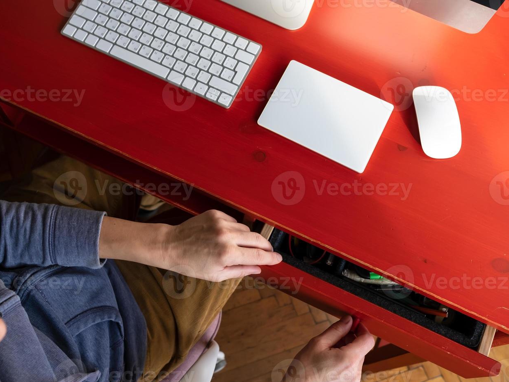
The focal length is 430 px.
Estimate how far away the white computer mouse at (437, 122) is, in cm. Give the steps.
Edges: (432, 85), (445, 159)
Physical size ≈ 12.5 cm
Size in the image = √((445 − 432)² + (159 − 85)²) = 75 px
Depth = focal length × physical size / size in the image = 430 × 12.5 / 75 = 71.7 cm
